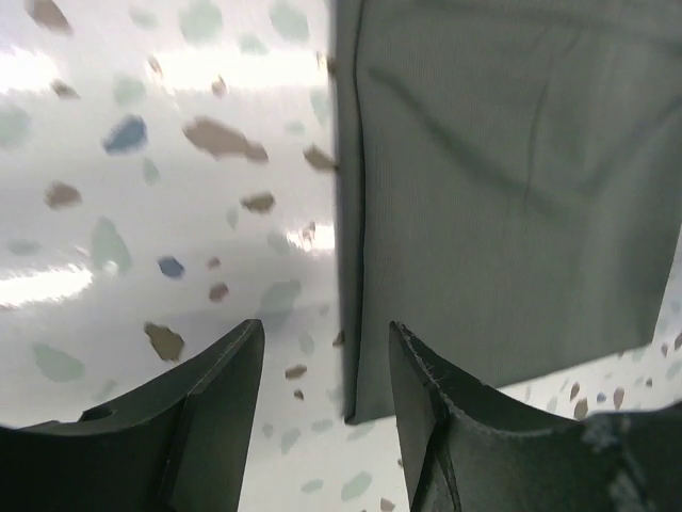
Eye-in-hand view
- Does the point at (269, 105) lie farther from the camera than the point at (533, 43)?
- nope
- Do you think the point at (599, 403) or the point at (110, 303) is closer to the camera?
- the point at (110, 303)
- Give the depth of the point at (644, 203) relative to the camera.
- 26.6 centimetres
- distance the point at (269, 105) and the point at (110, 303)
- 9.6 centimetres
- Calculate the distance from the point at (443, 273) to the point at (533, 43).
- 12.1 centimetres
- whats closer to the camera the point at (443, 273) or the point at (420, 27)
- the point at (420, 27)
